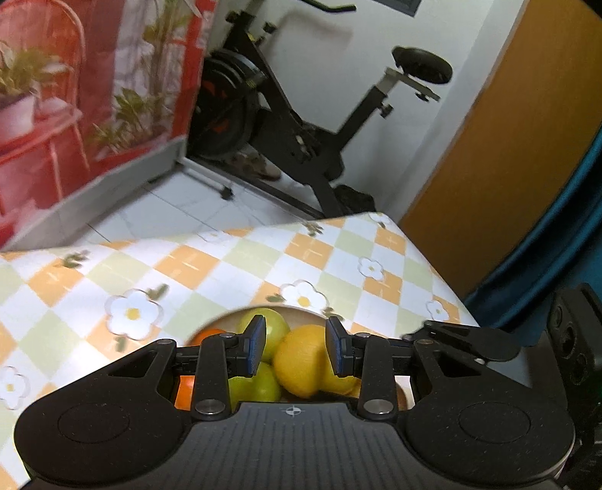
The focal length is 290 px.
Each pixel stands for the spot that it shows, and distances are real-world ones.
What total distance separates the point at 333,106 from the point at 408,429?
4.295ft

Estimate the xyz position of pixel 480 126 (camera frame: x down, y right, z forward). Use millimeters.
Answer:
(-285, 429, 545)

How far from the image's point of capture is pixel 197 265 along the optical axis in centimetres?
29.5

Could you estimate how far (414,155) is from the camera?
119.7 centimetres

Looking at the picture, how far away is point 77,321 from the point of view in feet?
0.646

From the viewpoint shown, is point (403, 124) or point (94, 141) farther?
point (403, 124)

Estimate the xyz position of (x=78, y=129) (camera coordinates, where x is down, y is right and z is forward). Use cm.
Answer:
(-32.2, -59.8, 55.5)

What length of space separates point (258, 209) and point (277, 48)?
0.773 meters

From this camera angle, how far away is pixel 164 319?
0.775ft

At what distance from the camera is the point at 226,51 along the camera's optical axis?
913mm

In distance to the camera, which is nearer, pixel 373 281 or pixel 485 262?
pixel 373 281

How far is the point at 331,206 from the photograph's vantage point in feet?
3.928

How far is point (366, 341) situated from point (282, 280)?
0.712 feet

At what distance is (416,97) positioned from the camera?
1.042 metres

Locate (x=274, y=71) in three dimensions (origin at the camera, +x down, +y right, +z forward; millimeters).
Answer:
(-814, -119, 1167)

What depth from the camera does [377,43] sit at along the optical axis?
954mm

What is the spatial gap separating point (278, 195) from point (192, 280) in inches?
40.66

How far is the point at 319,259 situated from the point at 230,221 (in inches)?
31.51

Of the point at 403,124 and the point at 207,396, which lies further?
the point at 403,124

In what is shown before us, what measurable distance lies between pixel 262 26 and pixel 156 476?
118.4 cm

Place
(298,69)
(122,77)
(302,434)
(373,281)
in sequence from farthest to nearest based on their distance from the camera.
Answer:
(298,69) → (122,77) → (373,281) → (302,434)

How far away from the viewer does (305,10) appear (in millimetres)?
957

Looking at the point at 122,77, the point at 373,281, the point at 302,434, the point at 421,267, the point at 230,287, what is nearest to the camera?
the point at 302,434
